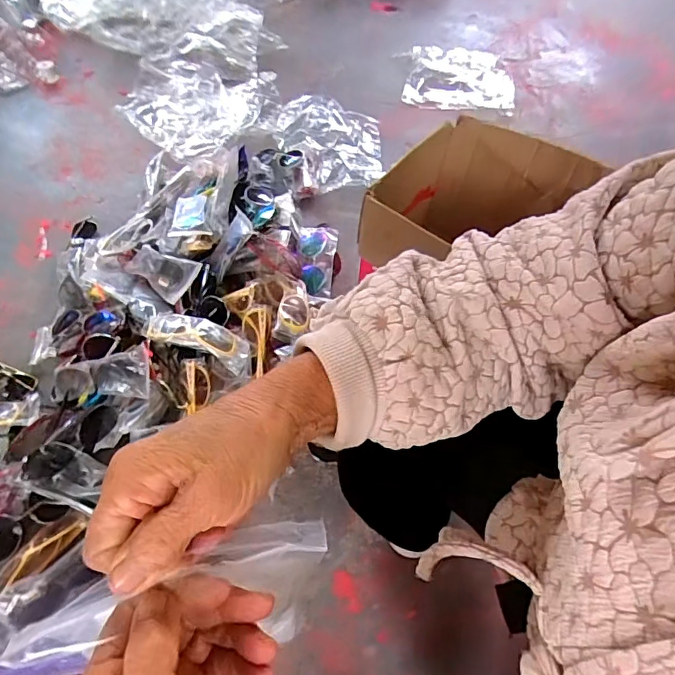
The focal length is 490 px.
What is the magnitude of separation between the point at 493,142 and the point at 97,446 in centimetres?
82.9

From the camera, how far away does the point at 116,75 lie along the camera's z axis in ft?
4.70

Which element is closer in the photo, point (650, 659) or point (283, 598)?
point (650, 659)

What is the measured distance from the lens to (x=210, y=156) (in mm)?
1018

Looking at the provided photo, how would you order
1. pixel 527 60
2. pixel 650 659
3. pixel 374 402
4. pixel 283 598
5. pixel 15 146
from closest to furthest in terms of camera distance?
pixel 650 659 < pixel 374 402 < pixel 283 598 < pixel 15 146 < pixel 527 60

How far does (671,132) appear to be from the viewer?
1.45m

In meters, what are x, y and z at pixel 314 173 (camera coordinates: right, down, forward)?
(-0.055, -0.388, 1.120)

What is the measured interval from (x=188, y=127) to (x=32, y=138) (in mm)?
399

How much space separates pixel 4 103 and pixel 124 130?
0.41 meters

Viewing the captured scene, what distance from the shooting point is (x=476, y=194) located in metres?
0.93

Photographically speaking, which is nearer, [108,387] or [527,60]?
[108,387]

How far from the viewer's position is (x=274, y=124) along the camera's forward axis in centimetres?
120.9

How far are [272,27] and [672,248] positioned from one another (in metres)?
1.71

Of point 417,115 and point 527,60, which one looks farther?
point 527,60

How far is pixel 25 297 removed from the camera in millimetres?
907

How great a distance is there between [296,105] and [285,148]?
0.13 meters

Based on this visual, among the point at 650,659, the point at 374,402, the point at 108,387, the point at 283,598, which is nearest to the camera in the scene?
the point at 650,659

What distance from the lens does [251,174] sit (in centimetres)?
104.7

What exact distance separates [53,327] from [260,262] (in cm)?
38.8

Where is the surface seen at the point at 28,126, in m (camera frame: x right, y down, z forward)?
(-0.788, -0.540, 1.180)

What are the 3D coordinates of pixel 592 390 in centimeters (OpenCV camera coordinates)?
(13.2, 2.7, 25.9)

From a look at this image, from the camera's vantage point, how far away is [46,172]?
3.585ft

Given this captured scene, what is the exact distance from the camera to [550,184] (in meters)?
0.89
